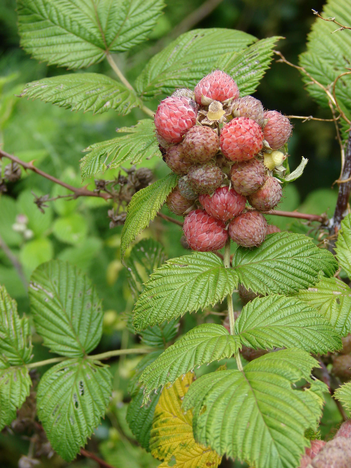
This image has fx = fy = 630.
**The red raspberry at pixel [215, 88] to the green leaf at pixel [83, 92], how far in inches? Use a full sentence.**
The green leaf at pixel [83, 92] lies at a distance from the red raspberry at pixel [215, 88] of about 2.6 in.

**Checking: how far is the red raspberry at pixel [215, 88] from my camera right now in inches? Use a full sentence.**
From the viewpoint of this photo, the red raspberry at pixel [215, 88] is 8.0 in away.

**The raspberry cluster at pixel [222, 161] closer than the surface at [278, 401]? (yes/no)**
no

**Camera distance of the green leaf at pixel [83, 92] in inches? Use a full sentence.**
Along the camera's viewing axis, the green leaf at pixel [83, 92] is 9.7 in out.

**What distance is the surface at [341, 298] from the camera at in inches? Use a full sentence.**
The surface at [341, 298] lies at roughly 8.6 in from the camera.

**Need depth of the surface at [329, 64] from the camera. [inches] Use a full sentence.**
From the lens, the surface at [329, 64] is about 10.9 in away.

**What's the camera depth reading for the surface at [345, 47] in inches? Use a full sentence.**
Measured from the camera, the surface at [345, 47] is 10.8 in away.

